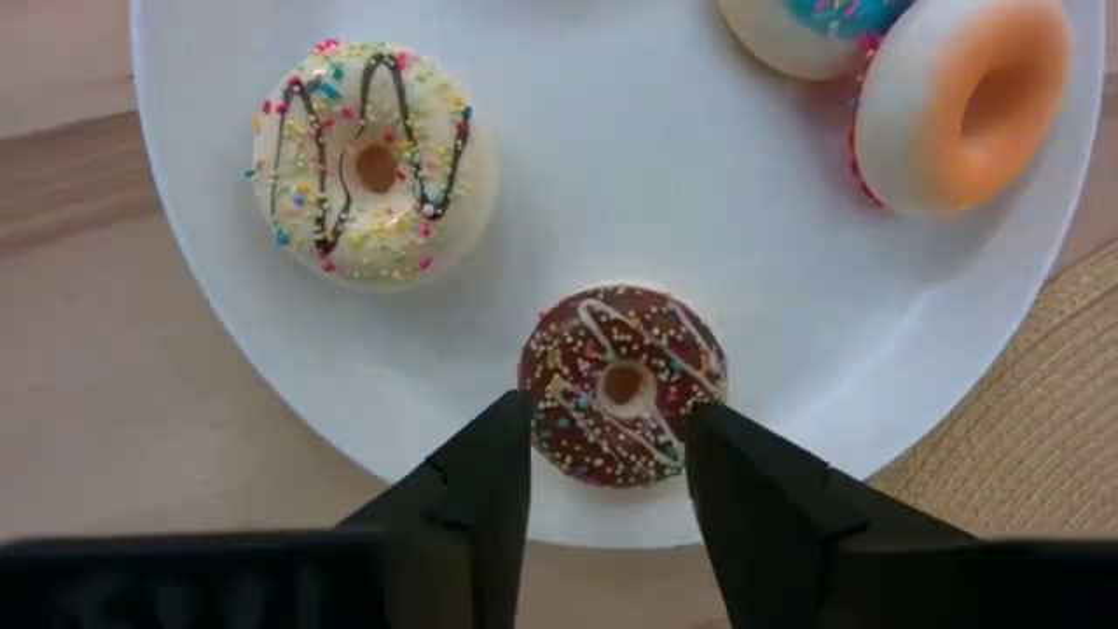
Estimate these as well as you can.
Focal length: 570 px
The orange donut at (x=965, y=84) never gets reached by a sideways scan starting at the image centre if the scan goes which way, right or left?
left
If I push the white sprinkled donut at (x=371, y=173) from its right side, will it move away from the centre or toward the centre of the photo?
away from the centre
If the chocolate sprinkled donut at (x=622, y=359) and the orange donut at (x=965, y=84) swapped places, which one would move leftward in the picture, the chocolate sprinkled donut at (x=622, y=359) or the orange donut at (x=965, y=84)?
the orange donut
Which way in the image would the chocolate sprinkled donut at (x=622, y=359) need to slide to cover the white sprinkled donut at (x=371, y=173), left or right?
left
